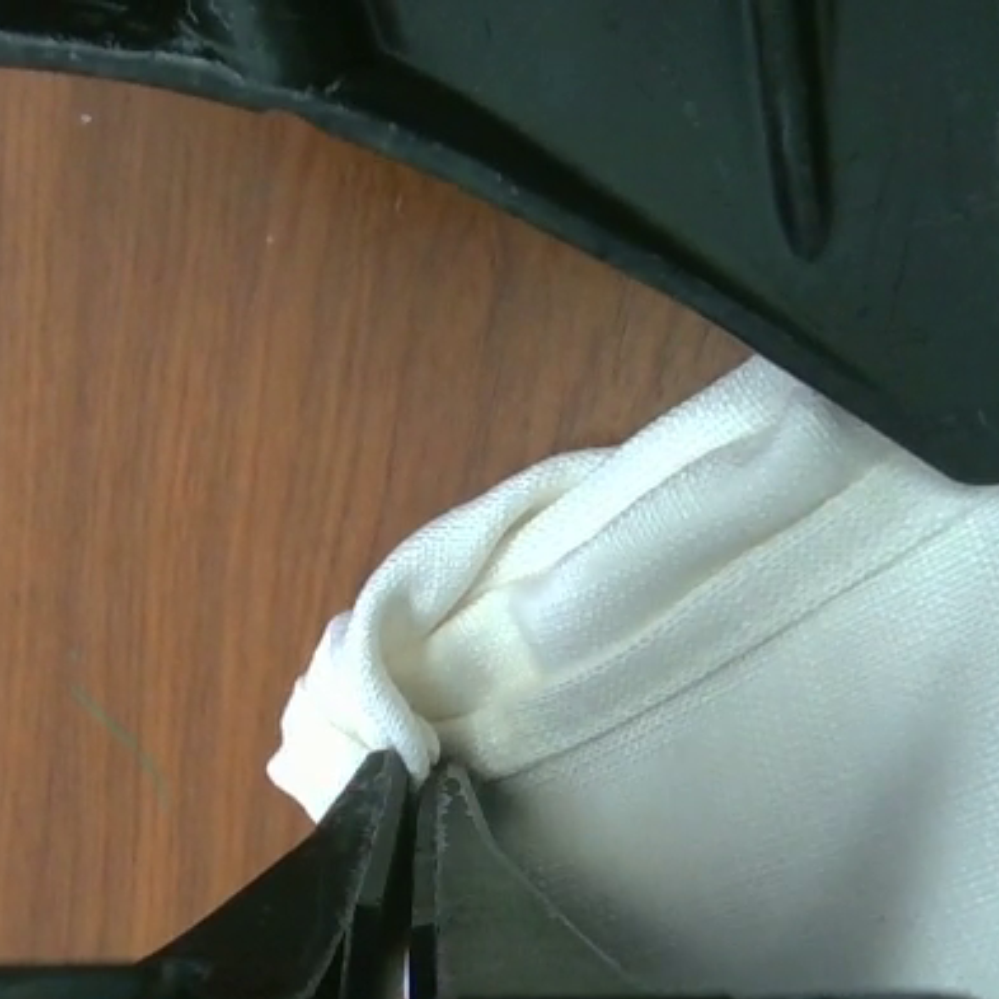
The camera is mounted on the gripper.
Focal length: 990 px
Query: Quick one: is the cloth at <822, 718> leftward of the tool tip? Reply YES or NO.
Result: NO
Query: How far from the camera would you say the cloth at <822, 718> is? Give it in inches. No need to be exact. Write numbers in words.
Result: five inches
